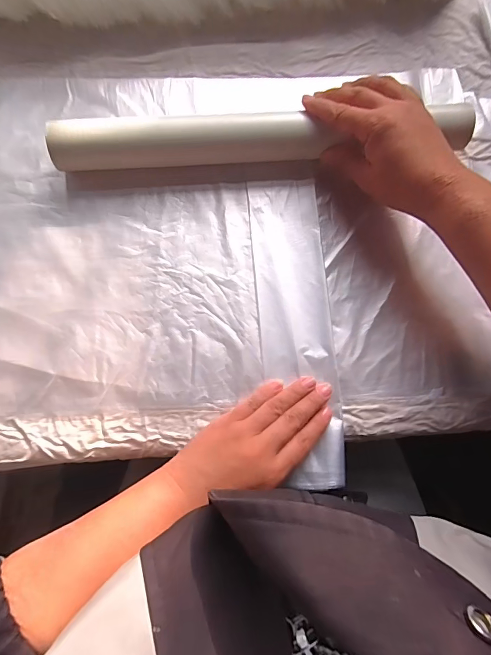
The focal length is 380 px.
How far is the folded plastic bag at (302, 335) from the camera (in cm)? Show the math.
Edge pixels: (277, 182), (314, 490)
Physical size ≈ 26.7 cm
Size in the image = √((314 - 277)² + (490 - 182)²) = 310 px
Depth = focal length · physical size / size in the image = 380 · 26.7 / 310 = 32.7 cm
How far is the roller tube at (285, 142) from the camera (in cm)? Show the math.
Edge pixels: (46, 145), (474, 130)
Physical size ≈ 37.1 cm
Size in the image = √((474 - 46)² + (145 - 130)²) = 428 px
Depth = focal length · physical size / size in the image = 380 · 37.1 / 428 = 32.9 cm
